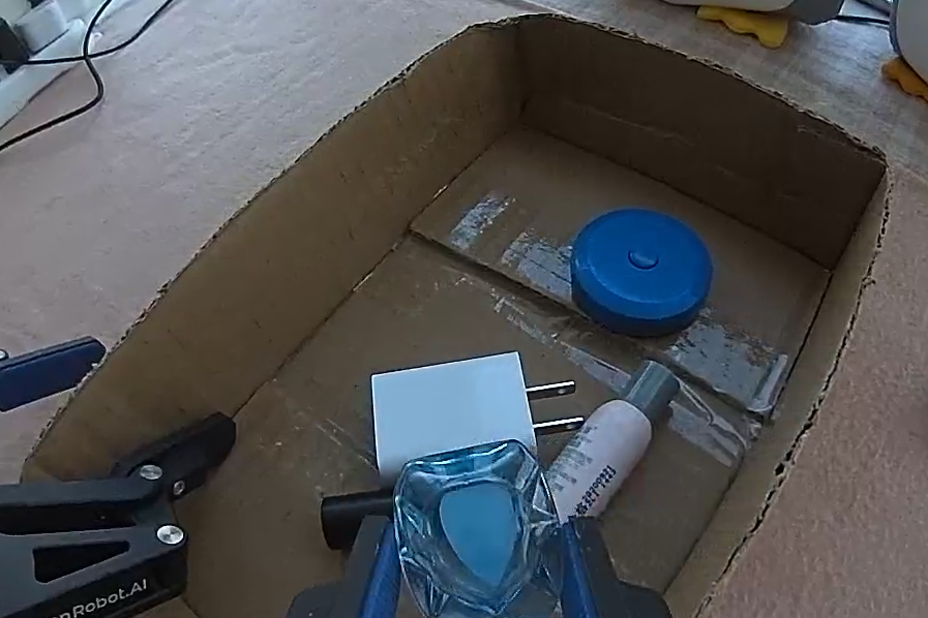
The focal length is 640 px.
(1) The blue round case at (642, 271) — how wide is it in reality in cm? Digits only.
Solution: 4.9
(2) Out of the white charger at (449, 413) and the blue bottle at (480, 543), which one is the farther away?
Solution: white charger
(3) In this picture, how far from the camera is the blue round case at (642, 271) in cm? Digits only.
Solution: 20.8
